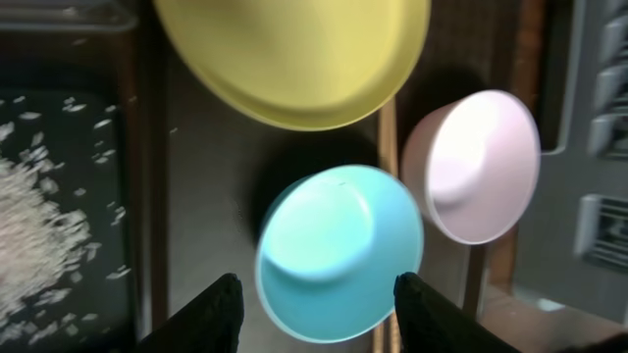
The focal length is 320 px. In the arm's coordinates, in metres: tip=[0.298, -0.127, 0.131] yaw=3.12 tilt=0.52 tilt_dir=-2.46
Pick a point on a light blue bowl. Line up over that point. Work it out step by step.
Light blue bowl: pixel (340, 243)
Where the gripper would land: (235, 201)
Offset right in the picture ~ 0.082 m
Offset up in the picture ~ -0.040 m
Picture right, in the arm's axes = (cos(yaw), sin(yaw)) = (cos(3.12), sin(3.12)) = (-1.000, 0.022)
Picture up, in the arm's axes = (-sin(yaw), cos(yaw)) = (-0.022, -1.000)
Move = offset right * picture right + offset up * picture up = 0.082 * (-1.000, 0.022) + (-0.040) * (-0.022, -1.000) = (-0.081, 0.042) m
Goal = tip + move = (0.298, -0.127) + (-0.081, 0.042) = (0.217, -0.085) m
Distance to move = sqrt((-0.081)**2 + 0.042**2) = 0.091 m
Lined up already (within 0.02 m)? 0.091 >= 0.02, so no
